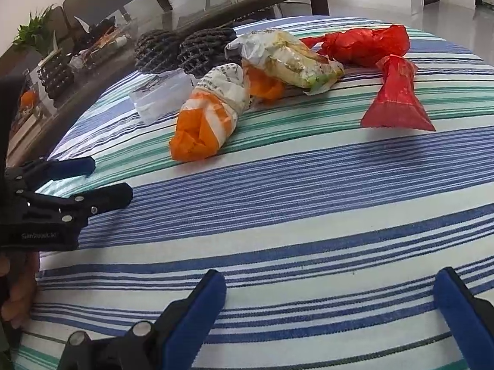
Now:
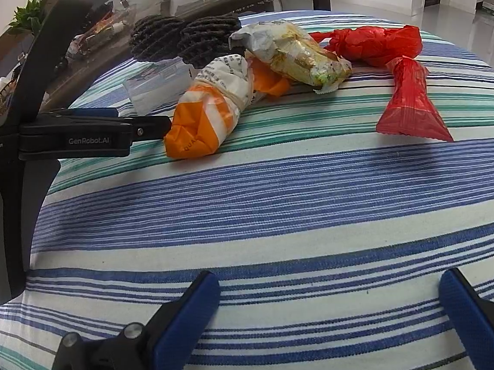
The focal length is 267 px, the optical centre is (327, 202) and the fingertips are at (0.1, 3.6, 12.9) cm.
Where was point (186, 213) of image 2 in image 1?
[189, 210]
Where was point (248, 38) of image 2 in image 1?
[242, 47]
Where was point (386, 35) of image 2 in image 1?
[373, 35]
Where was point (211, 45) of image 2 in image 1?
[208, 56]
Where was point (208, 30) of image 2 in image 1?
[205, 42]
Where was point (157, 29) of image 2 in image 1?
[158, 43]
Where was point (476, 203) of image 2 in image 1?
[462, 189]
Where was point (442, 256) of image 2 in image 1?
[427, 240]
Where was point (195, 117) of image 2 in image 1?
[196, 122]
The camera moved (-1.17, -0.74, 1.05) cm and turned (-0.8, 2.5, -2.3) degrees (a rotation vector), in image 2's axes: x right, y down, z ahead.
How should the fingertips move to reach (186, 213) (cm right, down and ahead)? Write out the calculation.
Match in image 1: (189, 210)
Lens distortion: too large to triangulate
Estimated depth: about 13.5 cm
Right of the camera: about -8.0 cm
Down from the camera: about 0.6 cm
Offset = (right, down, depth) - fingertips = (-8.0, 0.6, 13.5) - (0.1, 3.6, 12.9) = (-8.1, -3.0, 0.6) cm
Between the fingers? no
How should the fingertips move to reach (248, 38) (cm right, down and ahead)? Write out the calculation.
Match in image 1: (242, 47)
Lens distortion: large, but it mostly cancels out here
With the camera's turn undone = (242, 47) rotated by (0.8, -2.5, 2.3) degrees = (235, 36)
Shift in x = 235 - 248 = -13 px
Pixels from centre = 235 - 327 = -92 px
Depth = (focal length * move right - pixels from centre * move ahead) / shift = (267 * (-1.17) - (-92) * 1.05) / (-13) = (-312.39 - (-96.6)) / (-13) = -215.79 / (-13) = 16.6 cm
Right of the camera: about -6.0 cm
Down from the camera: about -12.4 cm
Offset = (right, down, depth) - fingertips = (-6.0, -12.4, 16.6) - (0.1, 3.6, 12.9) = (-6.1, -16.0, 3.7) cm
Between the fingers? no
